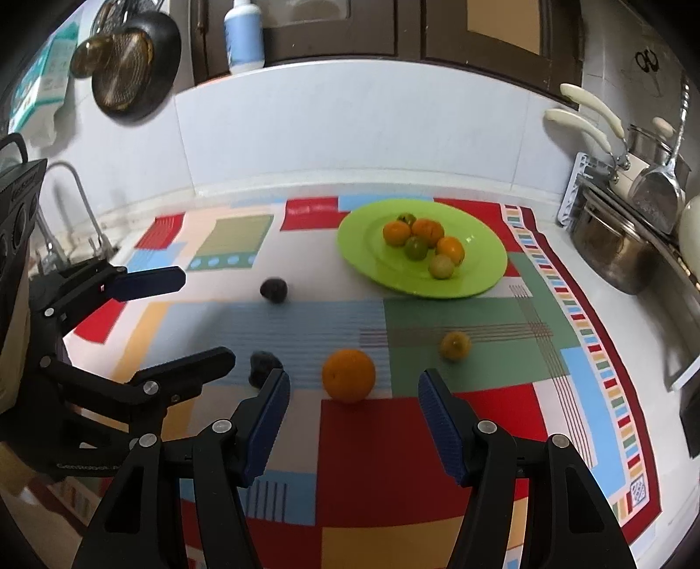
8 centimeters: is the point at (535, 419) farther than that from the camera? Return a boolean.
true
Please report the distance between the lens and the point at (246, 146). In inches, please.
It's about 14.3 inches away.
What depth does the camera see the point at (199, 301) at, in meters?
Roughly 0.278 meters from the viewpoint.
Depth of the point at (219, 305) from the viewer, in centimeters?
Depth: 27.3 centimeters.
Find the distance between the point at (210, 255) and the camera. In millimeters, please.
Around 342 millimeters.
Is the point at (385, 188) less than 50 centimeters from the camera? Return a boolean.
true
